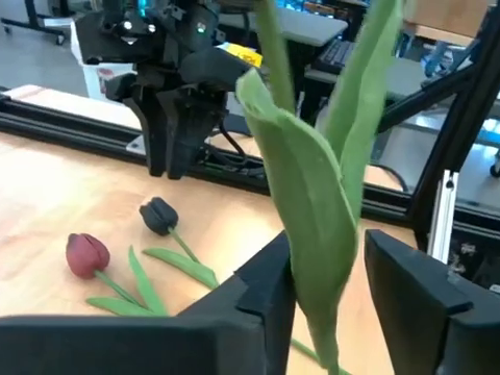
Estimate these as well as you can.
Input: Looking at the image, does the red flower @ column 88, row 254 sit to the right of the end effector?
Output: no
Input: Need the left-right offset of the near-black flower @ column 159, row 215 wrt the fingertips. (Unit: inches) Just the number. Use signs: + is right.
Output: -6.9
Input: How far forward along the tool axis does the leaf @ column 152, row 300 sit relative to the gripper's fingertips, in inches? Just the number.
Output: 7.0
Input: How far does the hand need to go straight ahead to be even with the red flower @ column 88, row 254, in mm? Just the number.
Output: 192
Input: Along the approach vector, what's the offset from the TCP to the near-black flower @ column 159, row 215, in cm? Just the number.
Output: 27.0
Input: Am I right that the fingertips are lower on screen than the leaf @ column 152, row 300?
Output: no
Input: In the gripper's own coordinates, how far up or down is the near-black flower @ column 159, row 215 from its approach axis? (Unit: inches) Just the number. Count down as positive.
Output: 4.3
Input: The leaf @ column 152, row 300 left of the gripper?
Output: yes
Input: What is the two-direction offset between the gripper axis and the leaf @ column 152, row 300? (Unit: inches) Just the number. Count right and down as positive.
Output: (-6.1, 6.3)
